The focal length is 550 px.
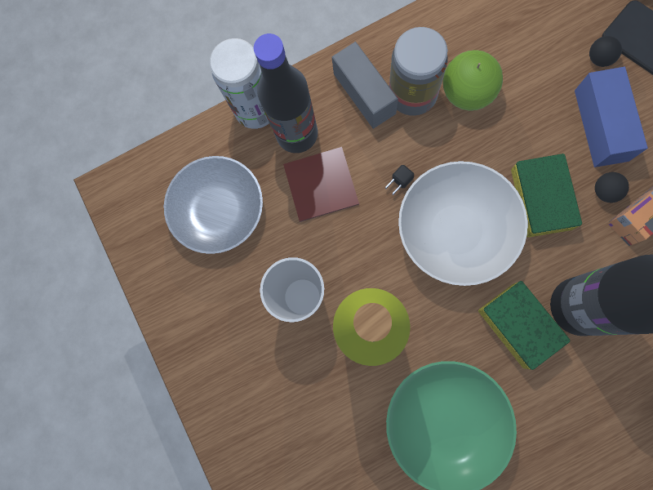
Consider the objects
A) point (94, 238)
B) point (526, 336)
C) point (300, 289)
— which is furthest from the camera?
point (94, 238)

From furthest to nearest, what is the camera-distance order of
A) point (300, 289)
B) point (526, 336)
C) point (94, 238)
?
1. point (94, 238)
2. point (300, 289)
3. point (526, 336)

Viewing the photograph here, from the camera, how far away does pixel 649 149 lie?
741 mm

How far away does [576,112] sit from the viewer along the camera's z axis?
0.76 meters

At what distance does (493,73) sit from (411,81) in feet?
0.38

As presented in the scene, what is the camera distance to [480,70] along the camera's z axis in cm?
70.2

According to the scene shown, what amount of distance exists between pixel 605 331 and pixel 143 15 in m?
1.42

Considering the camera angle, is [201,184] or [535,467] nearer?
[535,467]

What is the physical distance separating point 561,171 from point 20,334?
51.26 inches

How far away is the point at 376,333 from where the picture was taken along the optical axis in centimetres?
42.8

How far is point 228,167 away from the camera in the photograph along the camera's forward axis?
761 mm

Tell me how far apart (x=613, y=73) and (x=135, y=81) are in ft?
3.92

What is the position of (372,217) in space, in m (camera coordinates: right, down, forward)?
(0.063, -0.037, 0.752)

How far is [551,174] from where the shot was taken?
0.71 metres

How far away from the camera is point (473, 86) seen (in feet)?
2.31

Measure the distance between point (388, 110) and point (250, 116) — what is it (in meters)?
0.19

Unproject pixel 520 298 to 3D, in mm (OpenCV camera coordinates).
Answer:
(240, 66, 681)

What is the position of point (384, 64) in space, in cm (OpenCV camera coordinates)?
(8.4, -26.0, 79.0)

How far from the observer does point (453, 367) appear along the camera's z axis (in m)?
0.68

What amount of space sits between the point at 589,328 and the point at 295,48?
1.11 meters

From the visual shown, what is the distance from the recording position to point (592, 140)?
0.73 m

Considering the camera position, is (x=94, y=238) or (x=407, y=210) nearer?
(x=407, y=210)
